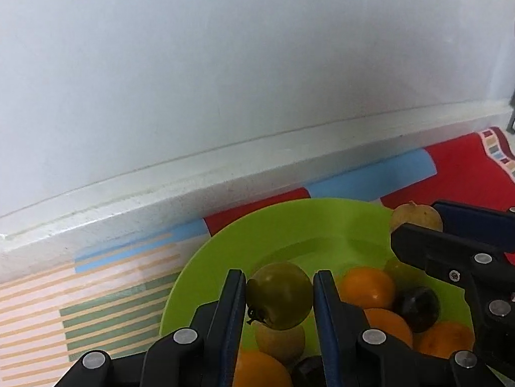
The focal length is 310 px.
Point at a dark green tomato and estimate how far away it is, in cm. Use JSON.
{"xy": [281, 289], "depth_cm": 11.2}
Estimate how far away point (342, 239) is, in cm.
22.3
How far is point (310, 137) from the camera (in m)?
0.248
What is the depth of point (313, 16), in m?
0.179
